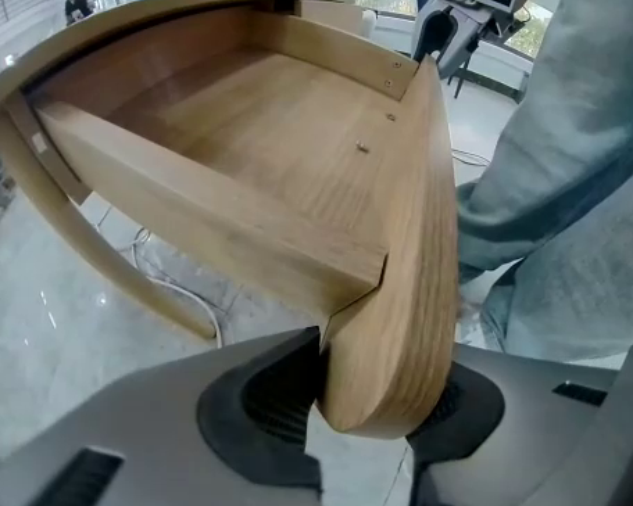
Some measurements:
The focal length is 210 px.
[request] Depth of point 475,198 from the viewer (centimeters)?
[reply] 27.6 cm
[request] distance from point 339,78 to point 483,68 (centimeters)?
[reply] 203.8 cm
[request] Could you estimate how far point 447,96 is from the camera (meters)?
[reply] 0.979 m
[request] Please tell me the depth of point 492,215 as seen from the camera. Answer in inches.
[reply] 10.0 in
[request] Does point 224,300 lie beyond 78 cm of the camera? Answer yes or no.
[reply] no
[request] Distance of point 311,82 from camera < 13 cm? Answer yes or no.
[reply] no
